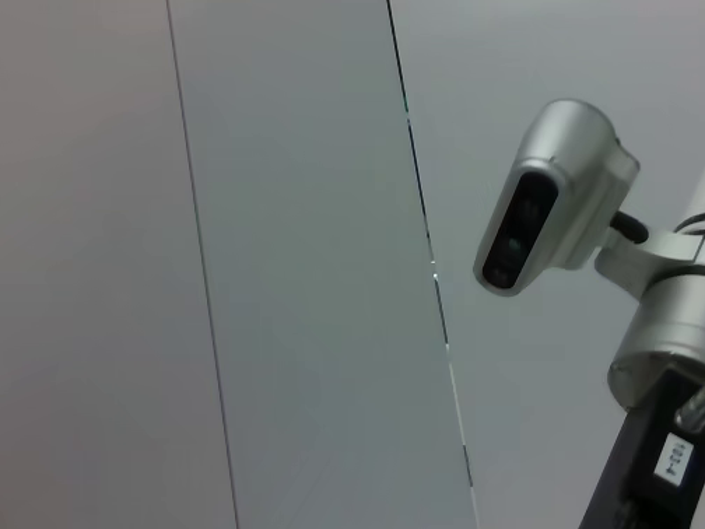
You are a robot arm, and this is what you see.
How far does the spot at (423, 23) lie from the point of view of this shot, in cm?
Roughly 92.4 centimetres.
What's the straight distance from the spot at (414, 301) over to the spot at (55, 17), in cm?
Around 48.3 centimetres.
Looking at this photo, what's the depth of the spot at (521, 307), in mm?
Around 915 millimetres.
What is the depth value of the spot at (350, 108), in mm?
Looks like 849 millimetres.
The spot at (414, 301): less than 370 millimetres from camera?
no
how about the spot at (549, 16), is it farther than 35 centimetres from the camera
yes
